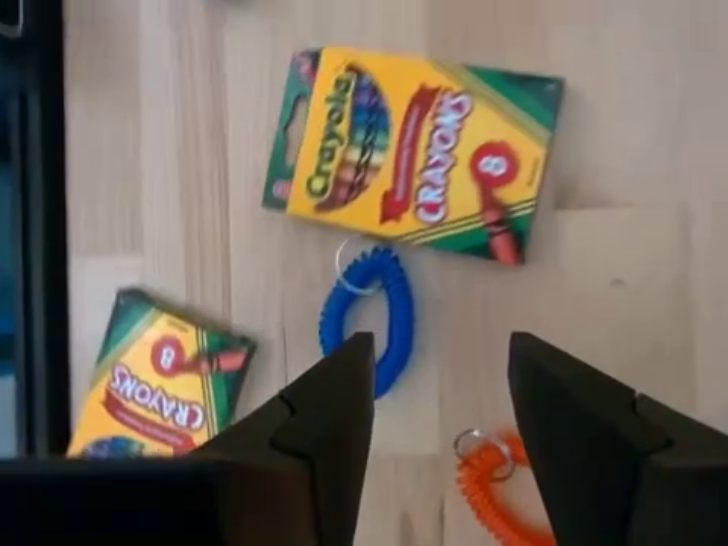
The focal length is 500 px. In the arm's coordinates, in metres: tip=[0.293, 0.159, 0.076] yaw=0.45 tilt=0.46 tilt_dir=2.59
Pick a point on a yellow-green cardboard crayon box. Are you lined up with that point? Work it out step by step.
Yellow-green cardboard crayon box: at (411, 152)
Going straight down, the gripper lands at: (487, 324)
Offset right in the image ≈ -0.027 m
Offset up in the image ≈ 0.065 m
Image right, in the arm's axes = (cos(yaw), sin(yaw)) = (cos(0.45), sin(0.45)) = (0.900, 0.435)
Image up, in the arm's axes = (-sin(yaw), cos(yaw)) = (-0.435, 0.900)
Move = offset right · image right + offset up · image up = -0.027 · (0.900, 0.435) + 0.065 · (-0.435, 0.900) = (-0.053, 0.047) m
Goal = tip + move = (0.293, 0.159) + (-0.053, 0.047) = (0.240, 0.206) m
Distance to move = √((-0.053)² + 0.047²) = 0.071 m
Lined up (within 0.02 m)? 0.071 ≥ 0.02, so no
